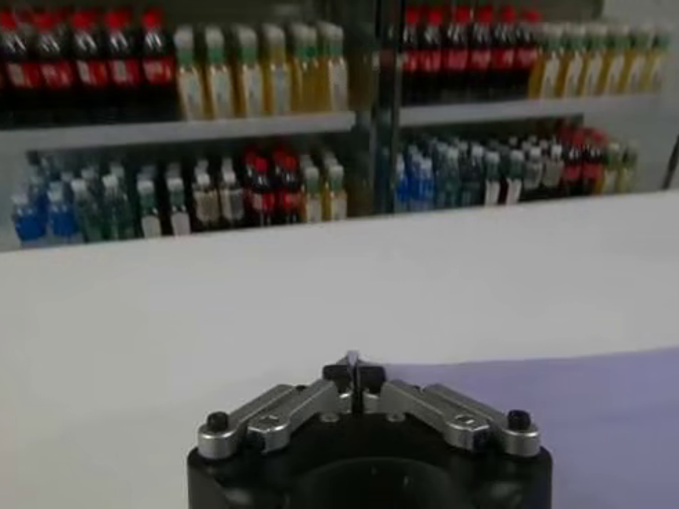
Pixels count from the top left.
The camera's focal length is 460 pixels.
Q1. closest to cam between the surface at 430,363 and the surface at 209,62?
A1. The surface at 430,363.

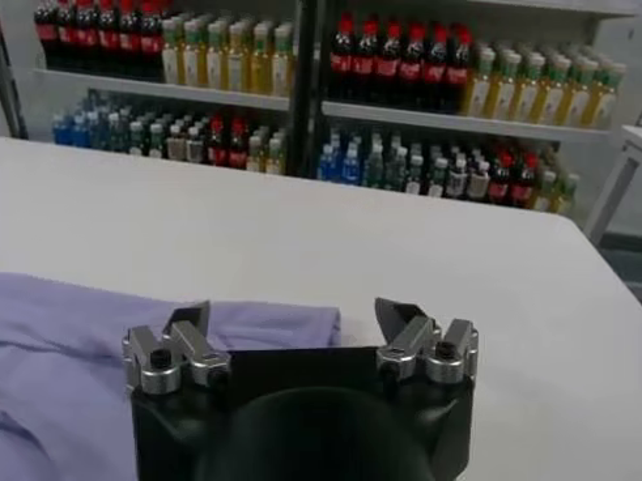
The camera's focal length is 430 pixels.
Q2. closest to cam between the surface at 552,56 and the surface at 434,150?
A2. The surface at 552,56.

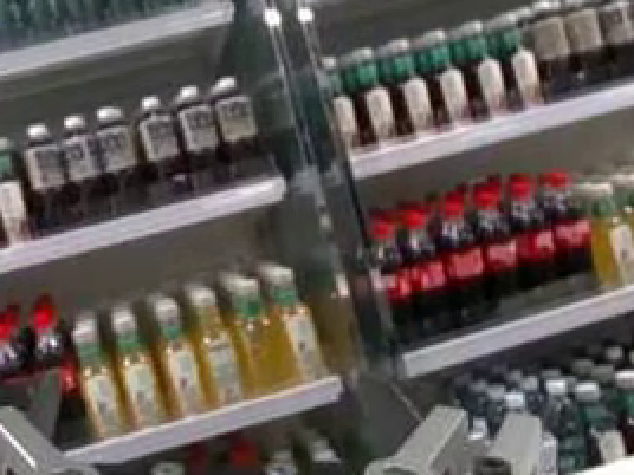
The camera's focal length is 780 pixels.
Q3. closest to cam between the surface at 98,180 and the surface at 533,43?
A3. The surface at 98,180.

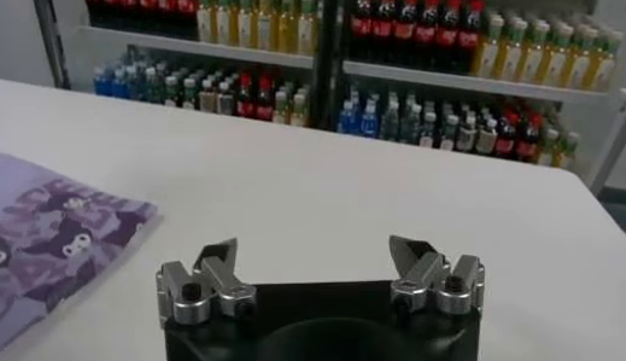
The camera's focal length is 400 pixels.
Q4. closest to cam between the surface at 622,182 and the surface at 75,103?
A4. The surface at 75,103.

